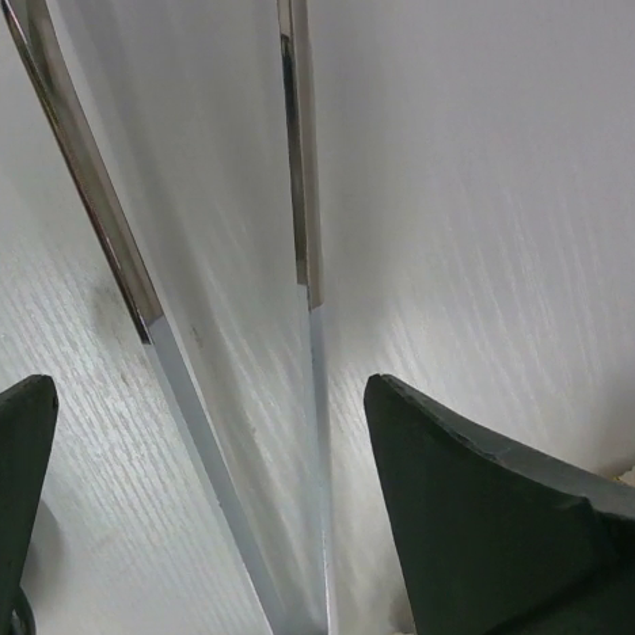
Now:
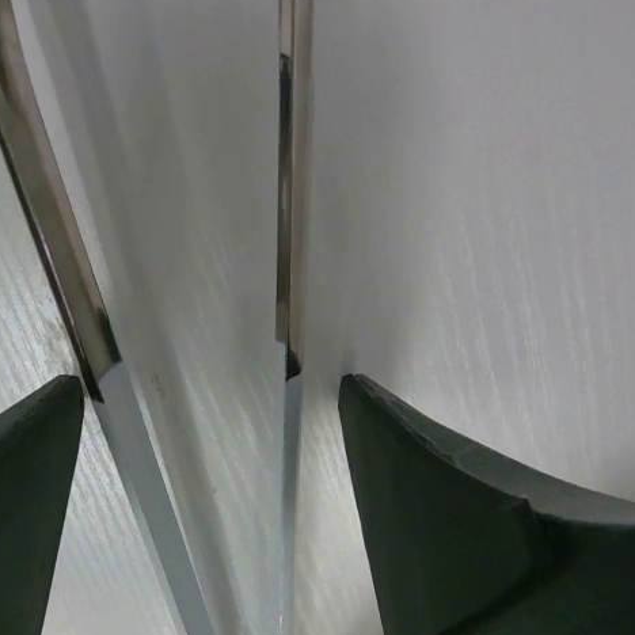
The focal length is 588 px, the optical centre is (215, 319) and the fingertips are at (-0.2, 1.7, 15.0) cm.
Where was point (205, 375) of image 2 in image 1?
[236, 323]
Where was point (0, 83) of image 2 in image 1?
[38, 77]
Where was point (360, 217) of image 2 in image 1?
[360, 172]
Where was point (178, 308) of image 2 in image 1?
[208, 260]
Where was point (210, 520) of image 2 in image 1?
[253, 459]
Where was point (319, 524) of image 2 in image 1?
[352, 463]
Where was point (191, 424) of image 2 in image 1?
[229, 368]
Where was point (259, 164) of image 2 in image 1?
[270, 134]
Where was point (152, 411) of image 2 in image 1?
[193, 361]
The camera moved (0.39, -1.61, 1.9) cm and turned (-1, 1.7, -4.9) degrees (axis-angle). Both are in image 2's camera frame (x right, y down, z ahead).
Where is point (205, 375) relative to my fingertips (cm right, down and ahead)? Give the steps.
In image 1: (236, 323)
Lens distortion: small
Without the rotation = (236, 323) rotated by (1, -1.7, 4.9) degrees = (219, 314)
Disparity in y = 314 - 375 = -61 px
Pixels from centre = 314 - 319 = -5 px
Depth = (focal length × move down - pixels from centre × move ahead) / disparity = (588 × (-1.61) - (-5) × 1.9) / (-61) = (-946.68 - (-9.5)) / (-61) = -937.18 / (-61) = 15.4 cm
Right of the camera = (x - centre x) × depth / focal length = (205 - 215) × 15.4 / 588 = -0.3 cm
Down from the camera = (y - centre y) × depth / focal length = (375 - 319) × 15.4 / 588 = 1.5 cm
Offset = (right, down, depth) - fingertips = (-0.3, 1.5, 15.4) - (-0.2, 1.7, 15.0) = (-0.1, -0.2, 0.4) cm
Between the fingers? yes
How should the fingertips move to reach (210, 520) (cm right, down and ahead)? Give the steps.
In image 1: (253, 459)
Lens distortion: small
Without the rotation = (253, 459) rotated by (1, -1.7, 4.9) degrees = (224, 450)
Disparity in y = 450 - 520 = -70 px
Pixels from centre = 450 - 319 = 131 px
Depth = (focal length × move down - pixels from centre × move ahead) / disparity = (588 × (-1.61) - 131 × 1.9) / (-70) = (-946.68 - 248.9) / (-70) = -1195.58 / (-70) = 17.1 cm
Right of the camera = (x - centre x) × depth / focal length = (210 - 215) × 17.1 / 588 = -0.1 cm
Down from the camera = (y - centre y) × depth / focal length = (520 - 319) × 17.1 / 588 = 5.8 cm
Offset = (right, down, depth) - fingertips = (-0.1, 5.8, 17.1) - (-0.2, 1.7, 15.0) = (0.1, 4.1, 2.1) cm
Between the fingers? no
